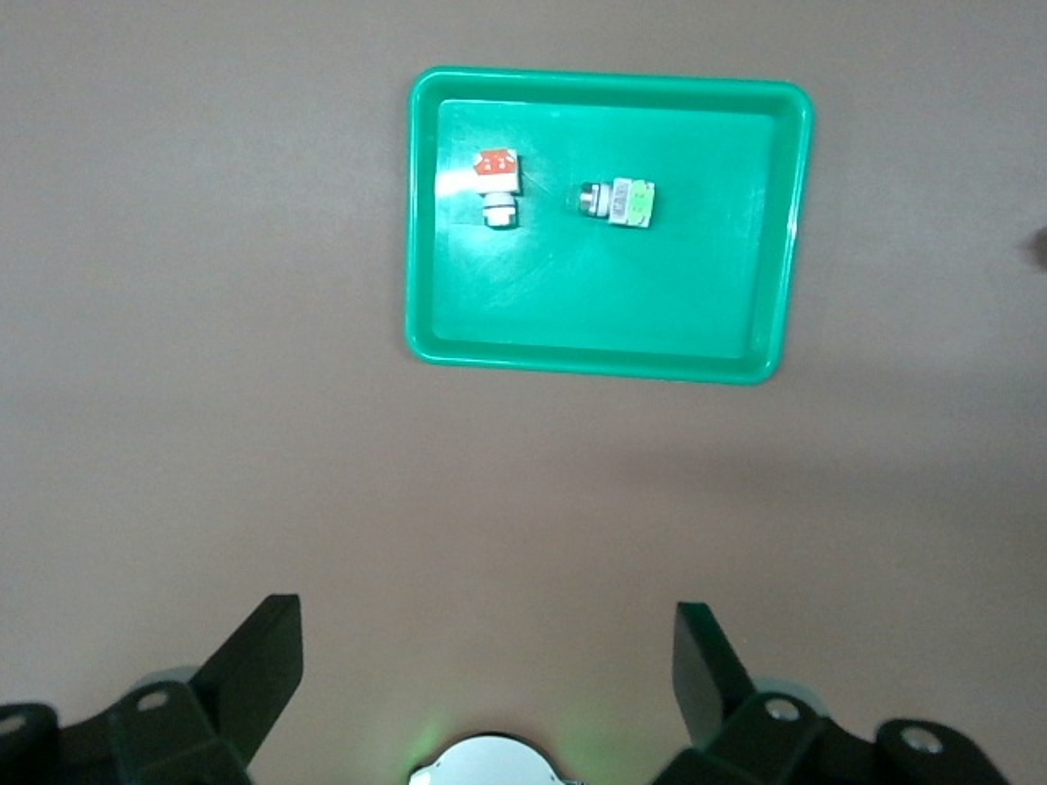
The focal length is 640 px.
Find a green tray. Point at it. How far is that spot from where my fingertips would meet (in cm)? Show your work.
Where the fingertips would meet: pixel (488, 639), depth ≈ 16.4 cm
Green tray: pixel (681, 298), depth ≈ 58.0 cm
Ahead = object depth - fingertip depth = 58.0 - 16.4 = 41.6 cm
Right of the fingertips ≈ 15.0 cm
Down from the fingertips ≈ -15.5 cm
Straight-line distance = sqrt(ahead^2 + right^2 + down^2) = sqrt(41.6^2 + 15.0^2 + (-15.5)^2) = 46.9 cm
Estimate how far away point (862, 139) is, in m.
0.542
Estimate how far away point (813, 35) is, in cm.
52.7
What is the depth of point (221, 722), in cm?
11.4
